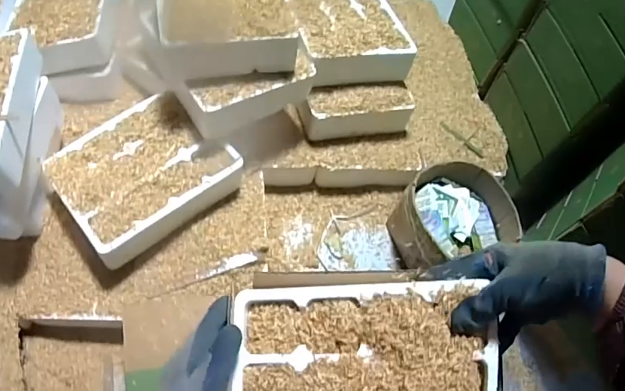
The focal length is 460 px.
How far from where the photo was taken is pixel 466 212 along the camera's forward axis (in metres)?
0.744

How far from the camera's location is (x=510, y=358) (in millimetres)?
762

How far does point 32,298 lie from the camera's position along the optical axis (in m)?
0.570

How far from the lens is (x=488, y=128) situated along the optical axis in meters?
0.864

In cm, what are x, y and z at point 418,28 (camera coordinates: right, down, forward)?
(26.1, -37.5, 98.7)

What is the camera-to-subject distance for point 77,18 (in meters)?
0.645

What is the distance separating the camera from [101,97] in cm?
73.5

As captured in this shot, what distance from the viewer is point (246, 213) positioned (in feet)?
2.288

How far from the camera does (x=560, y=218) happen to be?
2.202 feet

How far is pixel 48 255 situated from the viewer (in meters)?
0.602
